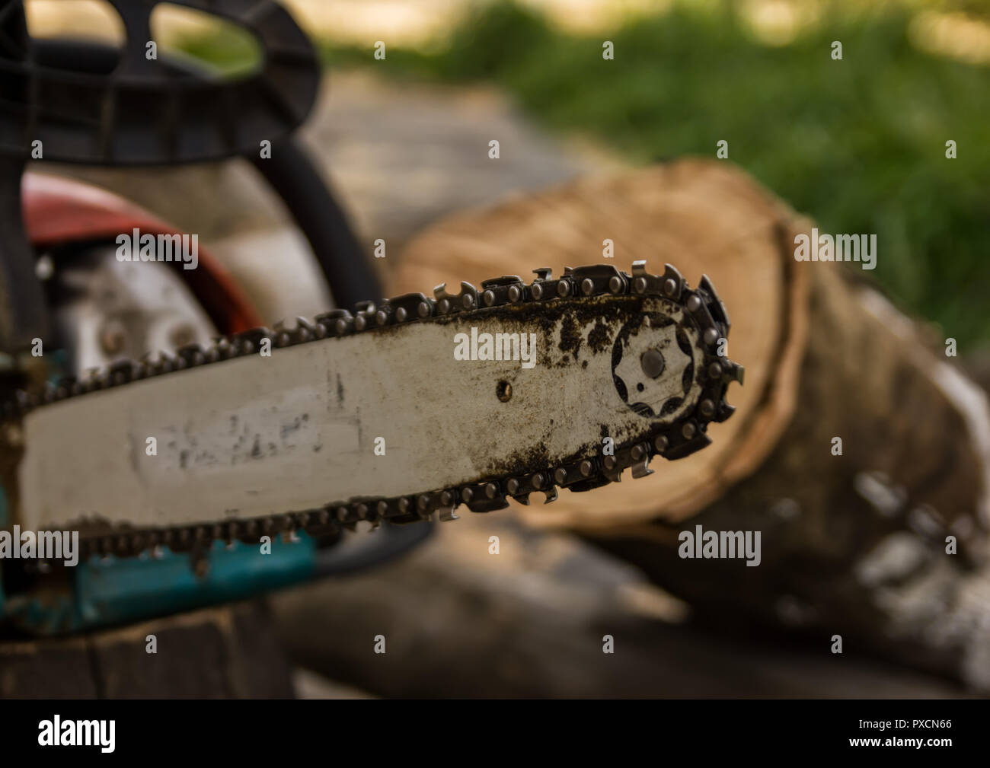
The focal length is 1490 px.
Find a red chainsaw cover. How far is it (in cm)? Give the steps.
Location: (112, 219)
Edge pixels: (23, 183), (260, 320)
Size in the image = sqrt((260 - 23)^2 + (320 - 183)^2) = 274 px
Real size ≈ 13.8 cm
Distance = focal length * real size / size in the image = 1490 * 13.8 / 274 = 75.0 cm
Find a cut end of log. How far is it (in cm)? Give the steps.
Location: (653, 234)
Edge pixels: (528, 195), (784, 427)
Size in the image = sqrt((784 - 528)^2 + (427 - 195)^2) = 345 px
Real size ≈ 20.3 cm
Distance = focal length * real size / size in the image = 1490 * 20.3 / 345 = 87.7 cm
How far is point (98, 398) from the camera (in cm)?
68.2
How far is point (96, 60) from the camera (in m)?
0.76
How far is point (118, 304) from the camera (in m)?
0.74
